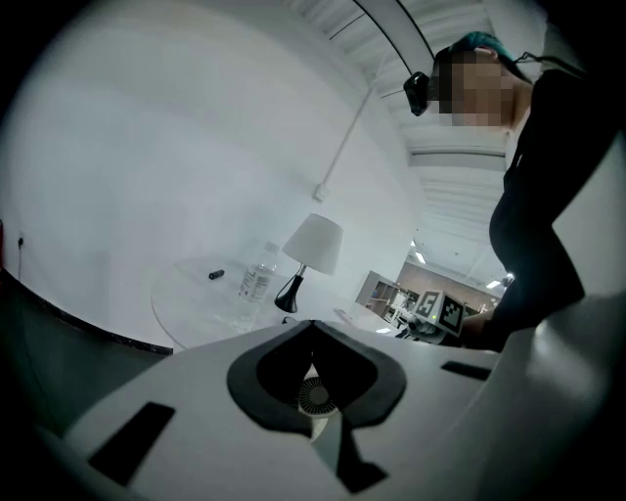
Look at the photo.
Q1. Could you estimate how far the surface at (199,130) is from the camera? No need to be exact.
A1. 456 millimeters

Q2. does the surface at (424,256) sit further than 2000 millimeters away from the lens
(Y/N)
A2. Y

Q3. For my depth test, please say which of the surface at (390,213) and the surface at (349,190) is the farther object.
A3. the surface at (390,213)

Q4. I need the actual distance from the surface at (430,135) to the surface at (358,187), not the on-screen one. No need to be exact.
A4. 1143 millimeters

Q5. need distance the surface at (199,130) to the surface at (390,213)
No need to be exact.
A5. 1697 millimeters

Q6. Is the distance from the camera to the surface at (358,187) greater than the distance to the surface at (434,284)? (Y/N)
A6. N

Q7. camera to the surface at (430,135) distance pls
No need to be exact.
A7. 1066 millimeters

Q8. How far off is the surface at (349,190) from the surface at (434,284)? No need to be exact.
A8. 5261 millimeters

